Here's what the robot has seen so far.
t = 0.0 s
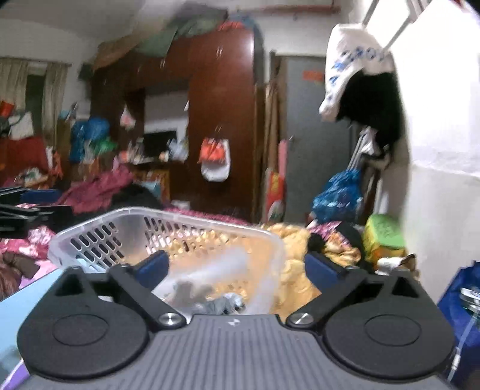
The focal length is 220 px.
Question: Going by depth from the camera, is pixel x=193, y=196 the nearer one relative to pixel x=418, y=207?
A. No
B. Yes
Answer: A

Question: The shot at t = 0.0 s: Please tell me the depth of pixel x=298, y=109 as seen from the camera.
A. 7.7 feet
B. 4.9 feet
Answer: A

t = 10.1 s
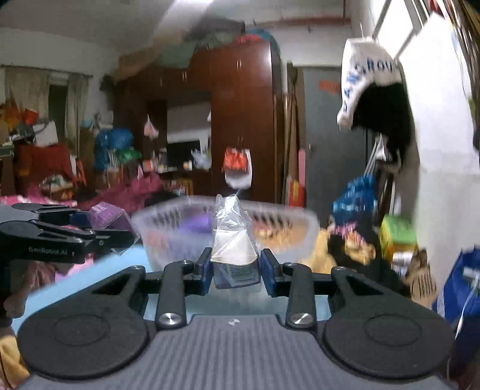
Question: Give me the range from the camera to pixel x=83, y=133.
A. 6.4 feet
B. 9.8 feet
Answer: B

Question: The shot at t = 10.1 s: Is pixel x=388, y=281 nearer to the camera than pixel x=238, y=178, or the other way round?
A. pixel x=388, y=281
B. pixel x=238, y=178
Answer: A

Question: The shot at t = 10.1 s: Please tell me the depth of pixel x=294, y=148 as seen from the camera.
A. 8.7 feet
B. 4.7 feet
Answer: A

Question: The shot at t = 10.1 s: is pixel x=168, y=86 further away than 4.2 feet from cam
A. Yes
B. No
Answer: A

